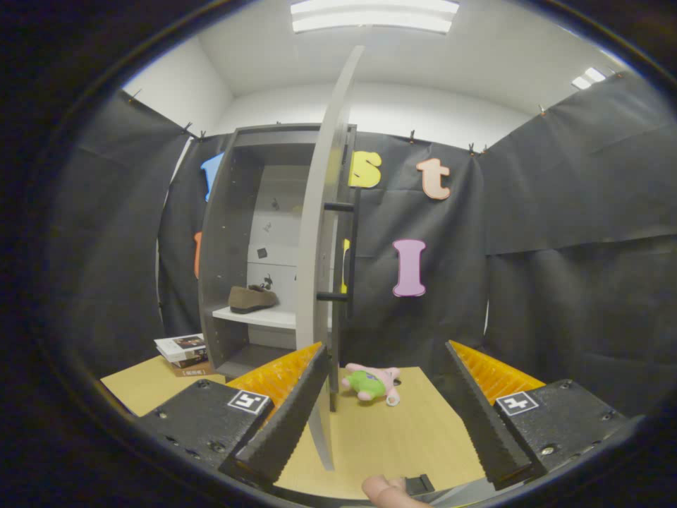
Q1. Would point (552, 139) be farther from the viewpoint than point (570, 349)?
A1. yes

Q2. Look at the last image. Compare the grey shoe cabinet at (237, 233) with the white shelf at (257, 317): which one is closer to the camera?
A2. the white shelf

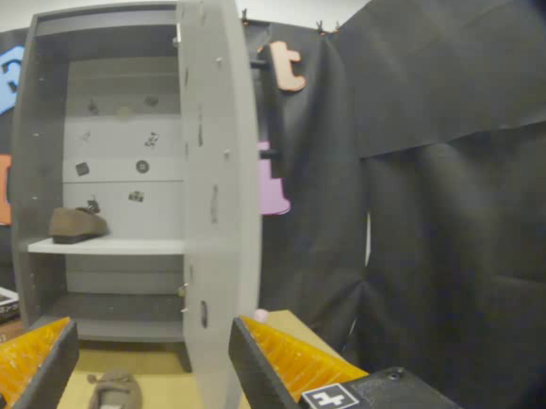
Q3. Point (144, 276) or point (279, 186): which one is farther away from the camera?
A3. point (279, 186)

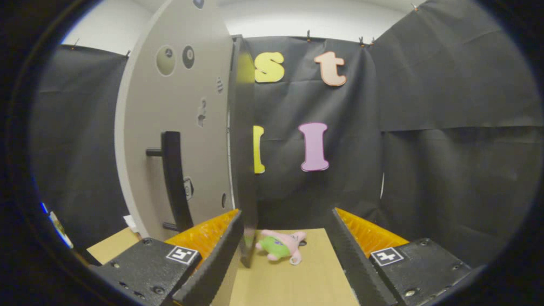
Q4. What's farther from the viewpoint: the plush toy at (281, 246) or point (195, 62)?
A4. the plush toy at (281, 246)

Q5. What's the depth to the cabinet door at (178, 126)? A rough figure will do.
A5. 24 centimetres

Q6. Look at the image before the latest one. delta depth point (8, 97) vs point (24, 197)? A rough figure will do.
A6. 33 centimetres

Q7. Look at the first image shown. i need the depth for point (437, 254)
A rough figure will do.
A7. 111 centimetres

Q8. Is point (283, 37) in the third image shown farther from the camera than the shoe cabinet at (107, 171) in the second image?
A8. yes

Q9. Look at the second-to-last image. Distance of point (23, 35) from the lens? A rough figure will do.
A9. 82 centimetres

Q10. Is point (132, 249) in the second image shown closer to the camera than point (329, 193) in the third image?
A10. yes

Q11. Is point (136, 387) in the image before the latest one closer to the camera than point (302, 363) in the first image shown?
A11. no

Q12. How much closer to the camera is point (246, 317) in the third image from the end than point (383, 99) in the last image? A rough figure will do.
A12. 29 centimetres

